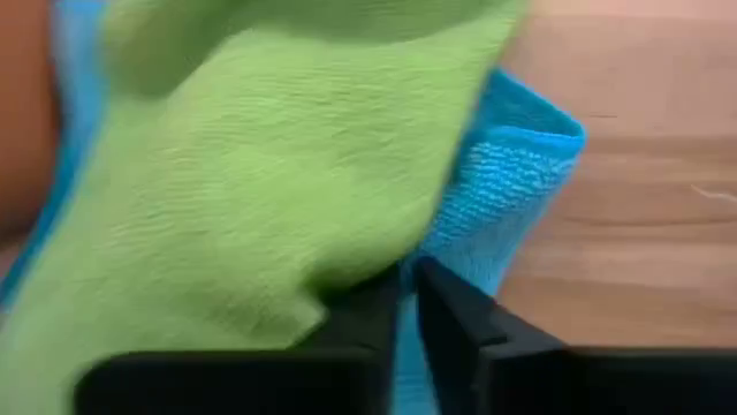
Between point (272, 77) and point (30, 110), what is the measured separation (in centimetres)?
10.8

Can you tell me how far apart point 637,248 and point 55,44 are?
0.744 feet

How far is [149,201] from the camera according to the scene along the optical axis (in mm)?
89

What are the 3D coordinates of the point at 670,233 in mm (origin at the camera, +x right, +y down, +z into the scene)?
(104, 8, 130)

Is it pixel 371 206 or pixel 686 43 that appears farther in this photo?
pixel 686 43

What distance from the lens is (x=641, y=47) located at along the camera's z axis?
0.125m

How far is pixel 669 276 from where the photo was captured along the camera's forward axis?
132mm

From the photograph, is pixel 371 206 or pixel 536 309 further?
pixel 536 309

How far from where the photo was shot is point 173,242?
0.294 feet

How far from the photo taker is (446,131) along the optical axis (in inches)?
4.16

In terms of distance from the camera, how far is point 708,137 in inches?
4.92

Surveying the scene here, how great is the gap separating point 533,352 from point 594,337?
4.10 inches

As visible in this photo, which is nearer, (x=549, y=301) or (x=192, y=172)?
(x=192, y=172)

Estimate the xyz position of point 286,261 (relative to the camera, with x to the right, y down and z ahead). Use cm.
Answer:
(-2.1, 1.2, 8.8)

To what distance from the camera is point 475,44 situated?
11.1 cm

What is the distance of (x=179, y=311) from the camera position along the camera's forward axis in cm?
8.9

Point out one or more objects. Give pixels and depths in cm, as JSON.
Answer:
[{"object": "green towel", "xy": [255, 173], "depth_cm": 9.2}]

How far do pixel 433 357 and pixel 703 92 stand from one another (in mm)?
126
